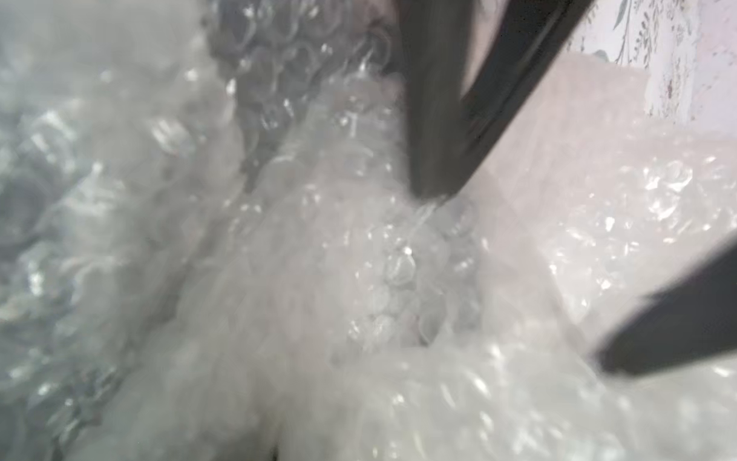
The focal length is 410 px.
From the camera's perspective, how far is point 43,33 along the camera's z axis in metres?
0.06

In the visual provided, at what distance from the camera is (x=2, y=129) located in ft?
0.18

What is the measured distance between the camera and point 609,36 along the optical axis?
0.905 ft

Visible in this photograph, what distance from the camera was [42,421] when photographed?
64mm

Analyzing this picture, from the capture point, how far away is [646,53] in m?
0.34

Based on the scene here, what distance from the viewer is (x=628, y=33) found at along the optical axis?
306 millimetres
